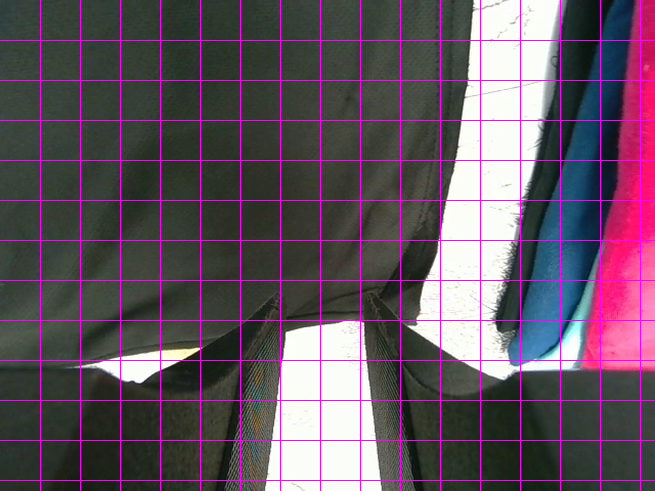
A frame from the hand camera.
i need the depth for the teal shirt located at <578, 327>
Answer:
0.196 meters
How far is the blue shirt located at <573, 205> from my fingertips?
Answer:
0.114 meters
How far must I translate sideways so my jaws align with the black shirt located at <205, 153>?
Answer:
0.046 meters left
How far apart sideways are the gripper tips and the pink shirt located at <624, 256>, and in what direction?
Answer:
0.116 meters right
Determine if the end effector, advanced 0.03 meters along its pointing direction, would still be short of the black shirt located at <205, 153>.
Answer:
Yes
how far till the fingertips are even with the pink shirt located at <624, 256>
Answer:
0.016 meters
